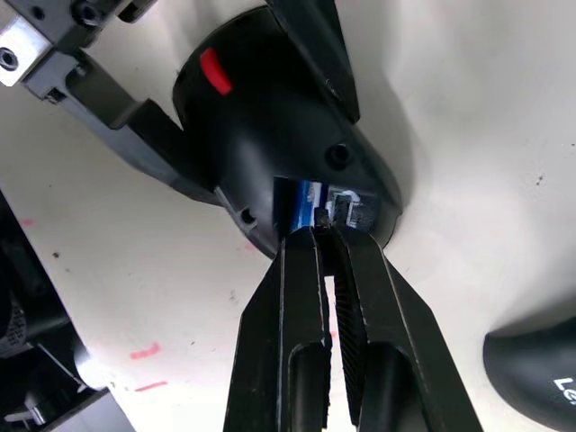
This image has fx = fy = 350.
Measured from the camera, the closer of the spot at 443,343 and the spot at 335,151 is the spot at 443,343.
Between the spot at 238,19 and the spot at 97,283, the more distant from the lens is the spot at 97,283.
Comparing the spot at 144,43 and the spot at 228,135, the smaller distance from the camera belongs to the spot at 228,135.
